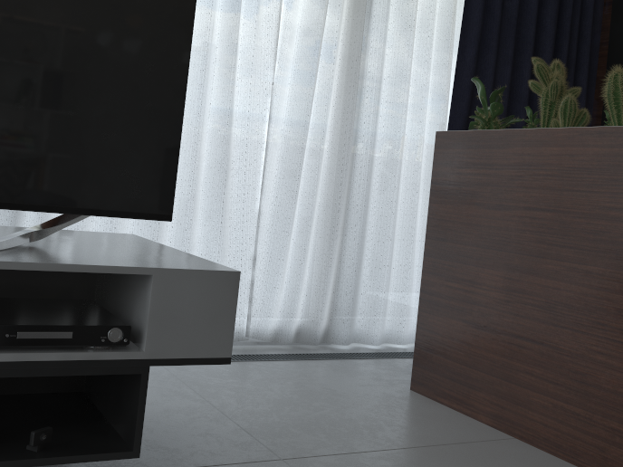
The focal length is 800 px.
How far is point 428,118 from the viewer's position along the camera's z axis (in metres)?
3.83

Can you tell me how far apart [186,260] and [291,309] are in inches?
66.6

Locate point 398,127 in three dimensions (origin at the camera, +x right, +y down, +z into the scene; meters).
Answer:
(0.41, -0.50, 3.69)

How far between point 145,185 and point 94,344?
40 centimetres

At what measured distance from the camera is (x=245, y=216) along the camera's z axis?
3420 mm

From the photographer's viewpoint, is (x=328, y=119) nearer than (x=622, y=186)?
No

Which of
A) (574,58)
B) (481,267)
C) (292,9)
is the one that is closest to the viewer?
(481,267)

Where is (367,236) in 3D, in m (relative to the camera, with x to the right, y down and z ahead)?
(0.26, 0.01, 3.74)

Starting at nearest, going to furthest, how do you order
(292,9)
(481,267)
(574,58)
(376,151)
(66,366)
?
(66,366)
(481,267)
(292,9)
(376,151)
(574,58)

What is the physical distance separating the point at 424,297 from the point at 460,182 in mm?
455

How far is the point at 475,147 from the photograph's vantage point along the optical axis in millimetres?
2732

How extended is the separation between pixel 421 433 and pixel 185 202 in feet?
4.59

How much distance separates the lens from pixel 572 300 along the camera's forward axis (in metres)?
2.30

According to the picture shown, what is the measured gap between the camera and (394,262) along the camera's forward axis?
382cm

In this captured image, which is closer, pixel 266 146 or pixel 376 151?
pixel 266 146

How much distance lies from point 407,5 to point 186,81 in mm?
2059

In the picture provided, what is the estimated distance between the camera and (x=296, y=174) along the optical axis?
136 inches

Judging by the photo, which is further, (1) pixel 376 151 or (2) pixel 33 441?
(1) pixel 376 151

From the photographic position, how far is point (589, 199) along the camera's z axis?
226 cm

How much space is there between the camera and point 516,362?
8.19 ft

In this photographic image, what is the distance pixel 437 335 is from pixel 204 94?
1.35 m

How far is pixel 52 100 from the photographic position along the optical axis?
175cm

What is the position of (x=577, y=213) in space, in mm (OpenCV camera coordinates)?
(778, -58, 2299)
